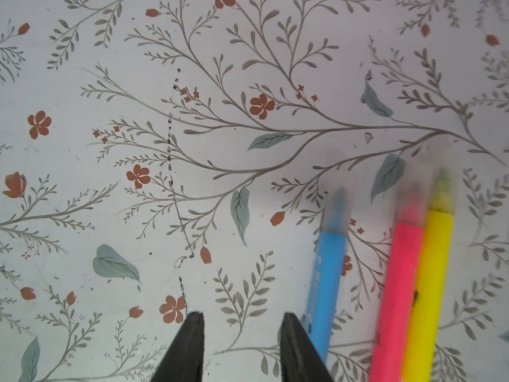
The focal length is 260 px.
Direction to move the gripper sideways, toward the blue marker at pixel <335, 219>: right.
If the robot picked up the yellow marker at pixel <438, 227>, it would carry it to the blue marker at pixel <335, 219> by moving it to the left in the frame.
